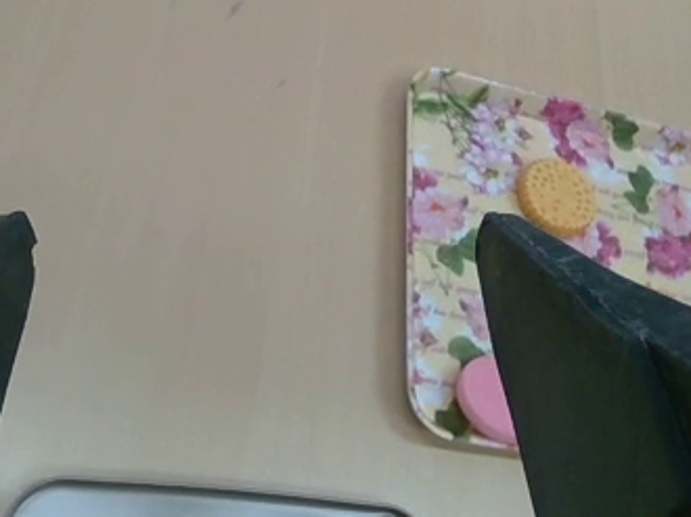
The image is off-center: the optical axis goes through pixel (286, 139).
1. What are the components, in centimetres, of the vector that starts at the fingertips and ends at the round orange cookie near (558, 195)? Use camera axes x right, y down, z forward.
(16.2, 1.6, 32.2)
